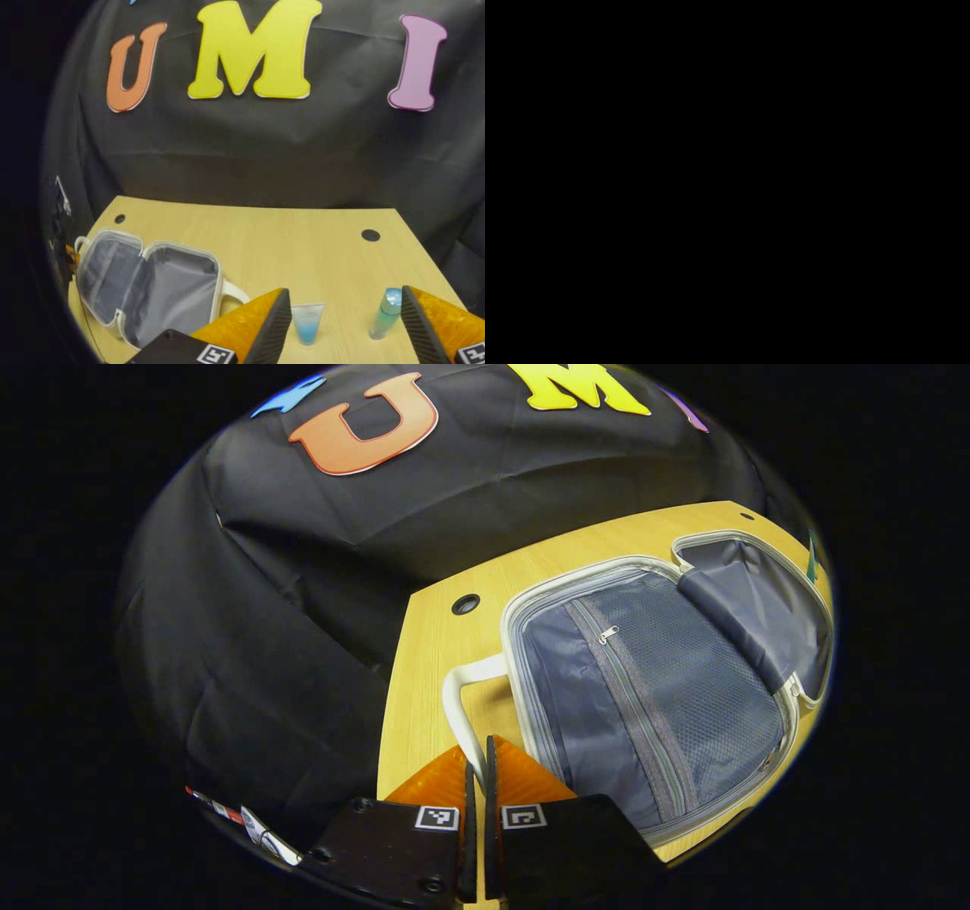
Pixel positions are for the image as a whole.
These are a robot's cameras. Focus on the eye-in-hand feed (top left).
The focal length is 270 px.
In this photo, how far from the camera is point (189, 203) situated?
0.86 metres

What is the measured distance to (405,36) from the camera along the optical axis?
0.53 m

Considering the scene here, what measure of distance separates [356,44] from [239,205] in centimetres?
64.3

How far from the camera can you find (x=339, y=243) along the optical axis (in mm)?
654

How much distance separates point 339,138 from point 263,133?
214mm

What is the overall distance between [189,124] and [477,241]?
122.5 centimetres

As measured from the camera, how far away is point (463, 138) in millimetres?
651

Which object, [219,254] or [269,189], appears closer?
[219,254]

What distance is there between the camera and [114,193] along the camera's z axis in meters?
0.82

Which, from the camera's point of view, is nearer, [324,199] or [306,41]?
[306,41]

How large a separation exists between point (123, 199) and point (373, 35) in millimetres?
959

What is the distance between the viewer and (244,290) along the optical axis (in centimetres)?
52.0

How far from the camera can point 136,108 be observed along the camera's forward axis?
2.342 feet

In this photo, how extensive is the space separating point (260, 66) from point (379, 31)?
0.34 m

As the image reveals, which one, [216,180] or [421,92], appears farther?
[216,180]

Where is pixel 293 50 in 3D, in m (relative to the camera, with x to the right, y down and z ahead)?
(0.101, -0.396, 0.619)

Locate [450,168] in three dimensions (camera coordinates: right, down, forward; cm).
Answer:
(69.7, -7.1, 70.1)

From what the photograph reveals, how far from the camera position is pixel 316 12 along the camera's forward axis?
22.06 inches

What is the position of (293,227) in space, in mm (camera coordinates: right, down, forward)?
(142, 144, 733)

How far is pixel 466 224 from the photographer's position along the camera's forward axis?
804 millimetres

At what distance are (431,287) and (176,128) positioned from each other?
2.735 ft
